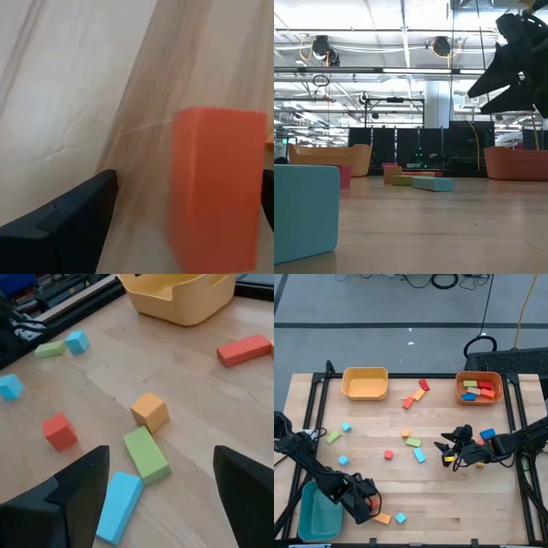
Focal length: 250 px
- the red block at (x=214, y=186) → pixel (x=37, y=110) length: 7.5 cm.
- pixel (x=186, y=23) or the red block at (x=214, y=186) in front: The red block at (x=214, y=186).
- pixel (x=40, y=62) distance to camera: 10.2 cm.
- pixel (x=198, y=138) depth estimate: 8.4 cm.
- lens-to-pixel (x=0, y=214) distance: 10.3 cm.
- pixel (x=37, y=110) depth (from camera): 10.3 cm.
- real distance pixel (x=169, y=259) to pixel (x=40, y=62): 10.2 cm.
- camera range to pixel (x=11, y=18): 10.0 cm.
